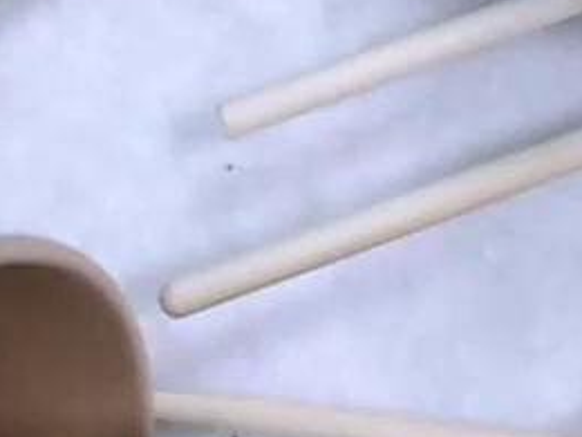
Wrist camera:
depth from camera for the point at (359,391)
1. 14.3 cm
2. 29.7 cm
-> 1
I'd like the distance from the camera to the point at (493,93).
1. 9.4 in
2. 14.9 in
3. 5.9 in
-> 3
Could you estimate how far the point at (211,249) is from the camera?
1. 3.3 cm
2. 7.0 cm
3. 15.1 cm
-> 3
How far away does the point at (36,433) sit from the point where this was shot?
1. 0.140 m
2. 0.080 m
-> 1
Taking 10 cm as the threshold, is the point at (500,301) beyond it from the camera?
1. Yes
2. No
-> 1
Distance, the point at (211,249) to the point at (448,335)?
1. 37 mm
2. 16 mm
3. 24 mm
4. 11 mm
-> 1
